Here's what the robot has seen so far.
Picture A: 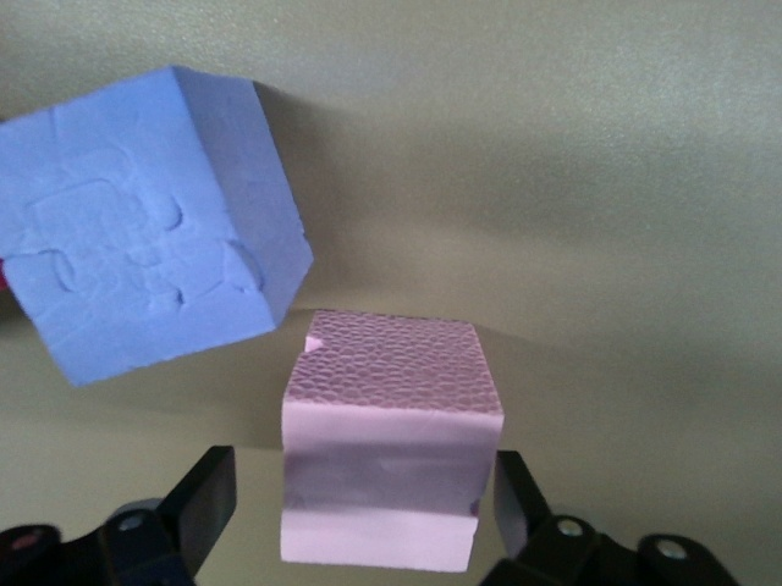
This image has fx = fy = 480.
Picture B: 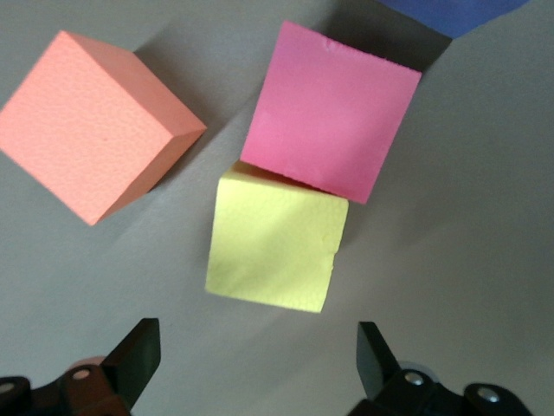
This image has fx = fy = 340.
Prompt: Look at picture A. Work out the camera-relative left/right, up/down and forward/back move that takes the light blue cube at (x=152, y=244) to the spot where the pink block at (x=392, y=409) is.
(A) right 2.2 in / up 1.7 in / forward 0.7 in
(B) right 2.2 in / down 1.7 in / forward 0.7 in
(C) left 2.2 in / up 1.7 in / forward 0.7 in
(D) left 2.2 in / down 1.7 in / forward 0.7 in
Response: B

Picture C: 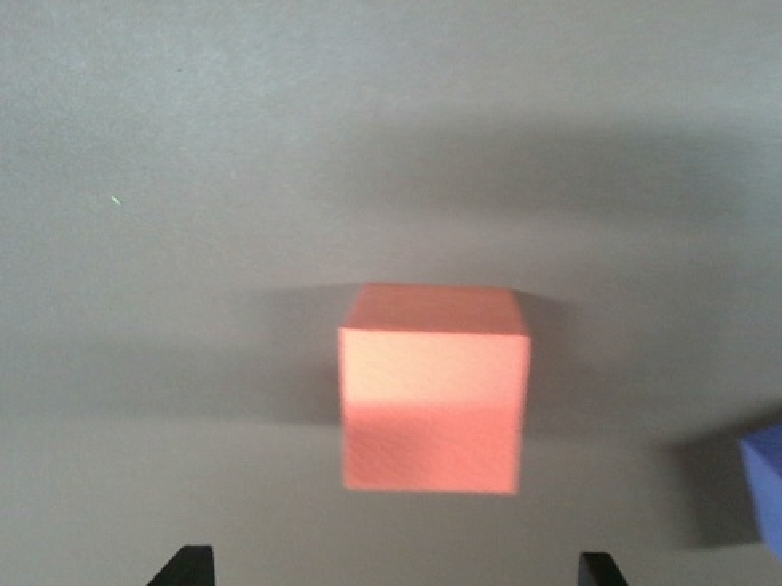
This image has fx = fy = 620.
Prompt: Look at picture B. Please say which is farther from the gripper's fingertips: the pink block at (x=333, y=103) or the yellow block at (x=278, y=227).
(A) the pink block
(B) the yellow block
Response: A

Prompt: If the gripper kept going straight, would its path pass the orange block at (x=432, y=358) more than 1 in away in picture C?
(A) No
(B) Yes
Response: B

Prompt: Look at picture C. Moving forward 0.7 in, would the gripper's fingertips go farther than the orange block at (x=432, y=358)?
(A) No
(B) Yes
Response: A

